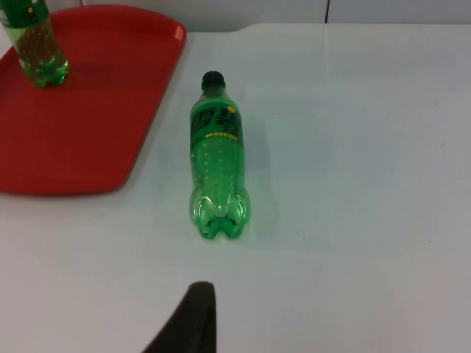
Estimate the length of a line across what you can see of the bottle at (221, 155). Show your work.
Physical size: about 5.8 cm
Endpoints: (190, 155), (243, 155)
Size in pixels = 243 - 190 = 53 px
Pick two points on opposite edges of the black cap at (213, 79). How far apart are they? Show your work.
Physical size: about 2.6 cm
Endpoints: (203, 81), (223, 79)
Size in pixels = sqrt((223 - 203)^2 + (81 - 79)^2) = 20 px
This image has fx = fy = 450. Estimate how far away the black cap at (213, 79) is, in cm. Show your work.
Distance from the camera = focal length * physical size / size in pixels = 450 * 2.6 / 20 = 58.5 cm
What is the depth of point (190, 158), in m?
0.50
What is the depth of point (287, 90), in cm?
62.2
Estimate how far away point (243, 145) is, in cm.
55.4
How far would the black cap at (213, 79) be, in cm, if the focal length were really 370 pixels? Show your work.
Distance from the camera = focal length * physical size / size in pixels = 370 * 2.6 / 20 = 48.1 cm
